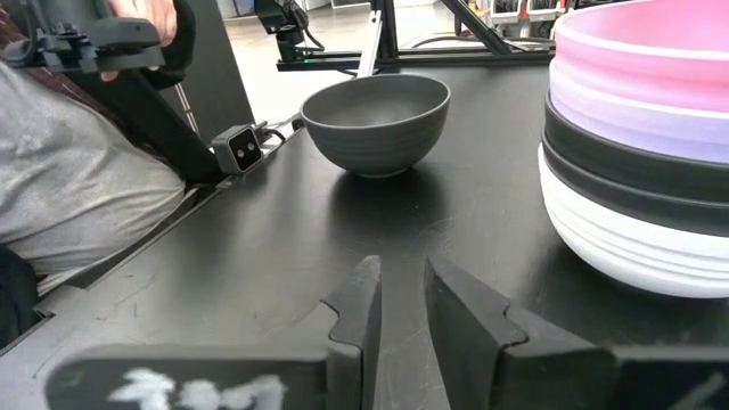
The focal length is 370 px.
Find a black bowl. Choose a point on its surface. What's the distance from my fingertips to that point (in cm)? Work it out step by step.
Where the fingertips would meet: at (401, 269), depth ≈ 10.9 cm
Black bowl: at (366, 147), depth ≈ 32.2 cm
Forward = object depth - fingertip depth = 32.2 - 10.9 = 21.3 cm
Right of the fingertips ≈ -1.0 cm
Down from the fingertips ≈ -7.0 cm
Straight-line distance = √(forward² + right² + down²) = √(21.3² + (-1.0)² + (-7.0)²) = 22.4 cm
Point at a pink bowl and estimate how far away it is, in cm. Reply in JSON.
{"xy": [649, 63], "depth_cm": 14.7}
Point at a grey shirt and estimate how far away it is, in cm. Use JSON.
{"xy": [89, 193], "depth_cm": 45.6}
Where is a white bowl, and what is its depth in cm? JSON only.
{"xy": [669, 261], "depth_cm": 17.7}
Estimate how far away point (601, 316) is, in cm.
22.0
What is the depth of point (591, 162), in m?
0.196
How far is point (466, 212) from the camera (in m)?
0.323
